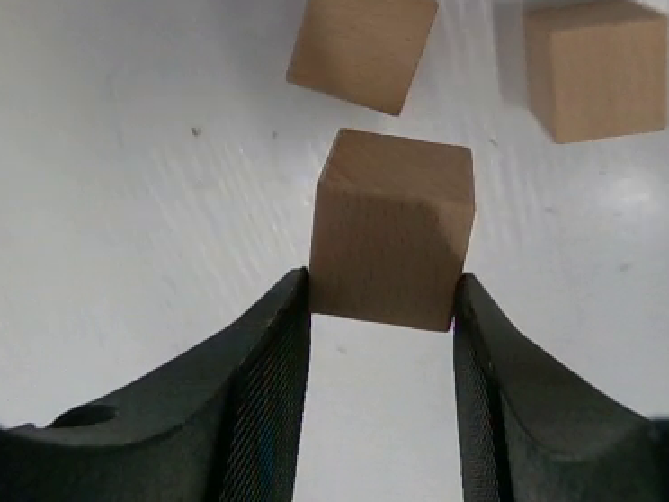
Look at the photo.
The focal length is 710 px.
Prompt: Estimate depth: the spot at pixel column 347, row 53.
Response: ~16.9 centimeters

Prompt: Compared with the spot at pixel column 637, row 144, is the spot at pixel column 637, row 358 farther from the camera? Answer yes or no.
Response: Yes

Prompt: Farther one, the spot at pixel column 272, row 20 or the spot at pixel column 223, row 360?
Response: The spot at pixel column 272, row 20

